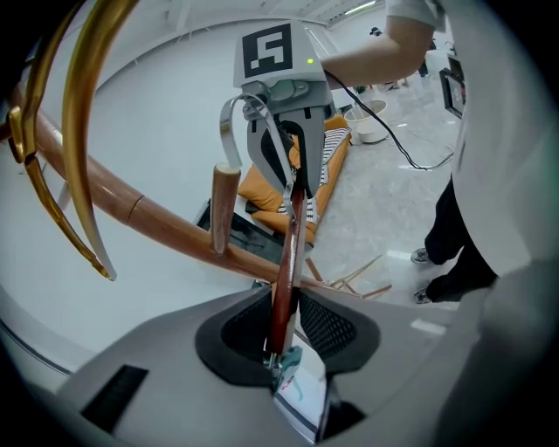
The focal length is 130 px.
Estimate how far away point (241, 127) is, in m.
1.262
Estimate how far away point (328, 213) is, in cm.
149.2
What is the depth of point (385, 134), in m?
1.335
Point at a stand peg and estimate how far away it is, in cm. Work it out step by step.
Position in the image: (225, 204)
Endpoints: (210, 208), (233, 210)
Apparent size = sqrt((233 - 210)**2 + (210 - 208)**2) = 23 px
Real size ~ 1.6 cm
Distance from the camera = focal length * real size / apparent size = 130 * 1.6 / 23 = 9.0 cm
